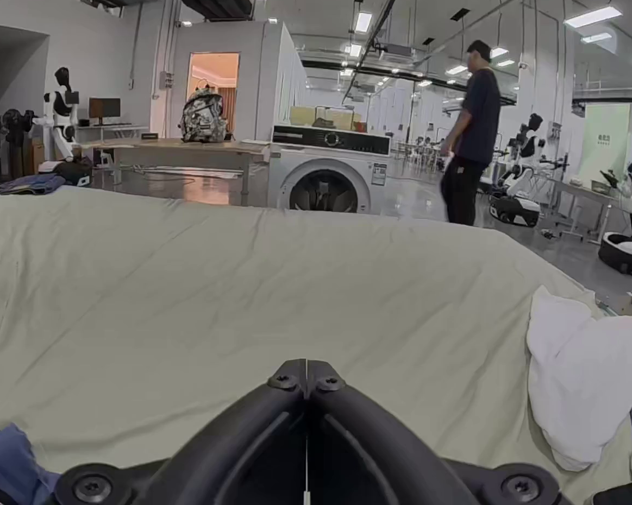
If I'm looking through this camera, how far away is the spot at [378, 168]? 57.6 in.
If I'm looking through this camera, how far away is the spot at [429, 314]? 19.2 in.
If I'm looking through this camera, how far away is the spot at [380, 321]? 18.2 in.
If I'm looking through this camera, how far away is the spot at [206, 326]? 16.1 in.
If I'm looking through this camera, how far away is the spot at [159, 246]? 24.3 in.
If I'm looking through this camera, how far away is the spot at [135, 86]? 191.8 in.
